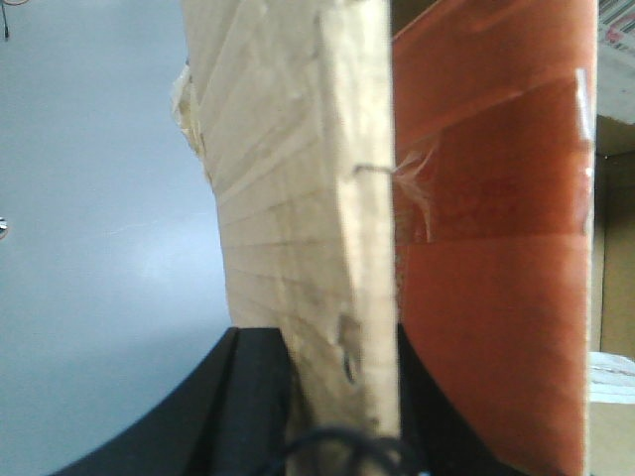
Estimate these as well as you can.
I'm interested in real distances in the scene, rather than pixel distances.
Can you measure the point at (271, 186) to the point at (555, 142)? Roughly is fine. Answer in a sentence. They're about 8cm apart.
Report the depth value at the box at (299, 198). Roughly is fine. Answer in a sentence. The box at (299, 198) sits about 9cm away.
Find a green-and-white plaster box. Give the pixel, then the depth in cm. I can't see the green-and-white plaster box here.
Guess how far the point at (241, 197) is from the lens. Roughly is fine. Tell me briefly. Approximately 14cm.
